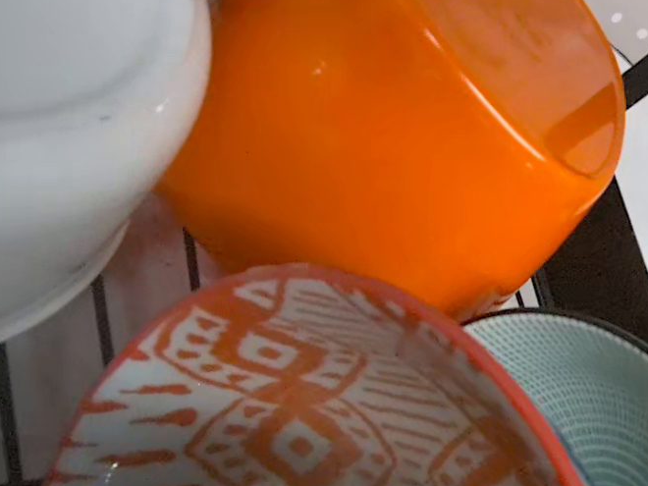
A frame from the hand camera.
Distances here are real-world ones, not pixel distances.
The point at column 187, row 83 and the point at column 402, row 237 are 2 inches apart.
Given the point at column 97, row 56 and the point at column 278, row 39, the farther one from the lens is the point at column 278, row 39.
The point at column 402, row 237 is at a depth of 6 inches.
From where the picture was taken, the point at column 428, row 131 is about 6 inches away.
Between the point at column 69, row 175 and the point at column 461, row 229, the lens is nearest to the point at column 69, row 175.
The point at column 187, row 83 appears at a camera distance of 5 inches.
